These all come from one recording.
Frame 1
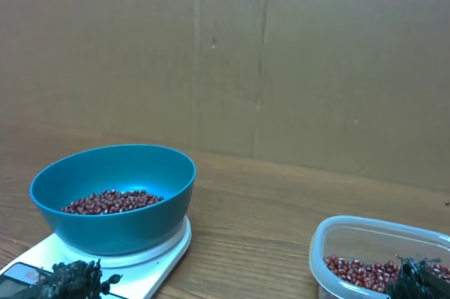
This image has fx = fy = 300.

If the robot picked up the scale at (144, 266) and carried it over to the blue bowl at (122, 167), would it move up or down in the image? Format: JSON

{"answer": "up"}

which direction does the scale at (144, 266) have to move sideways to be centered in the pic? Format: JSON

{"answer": "right"}

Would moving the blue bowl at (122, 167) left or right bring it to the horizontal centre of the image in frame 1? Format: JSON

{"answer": "right"}

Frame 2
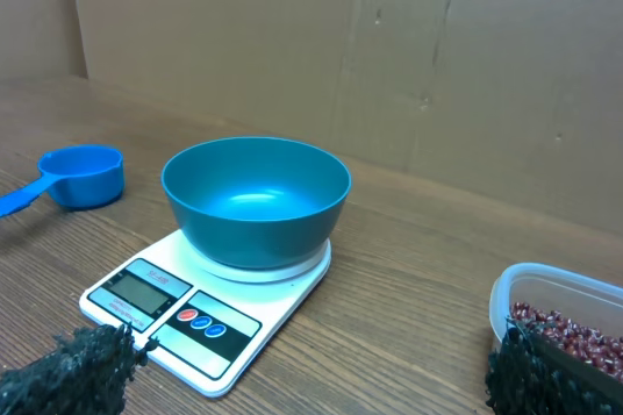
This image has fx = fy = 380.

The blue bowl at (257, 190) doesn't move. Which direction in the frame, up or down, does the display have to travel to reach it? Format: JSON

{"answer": "up"}

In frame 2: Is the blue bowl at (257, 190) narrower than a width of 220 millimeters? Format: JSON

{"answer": true}

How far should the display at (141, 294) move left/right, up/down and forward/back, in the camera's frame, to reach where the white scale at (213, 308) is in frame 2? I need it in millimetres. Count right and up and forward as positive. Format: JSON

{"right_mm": 62, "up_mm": -9, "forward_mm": -7}

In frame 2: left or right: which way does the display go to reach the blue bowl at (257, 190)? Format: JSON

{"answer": "right"}

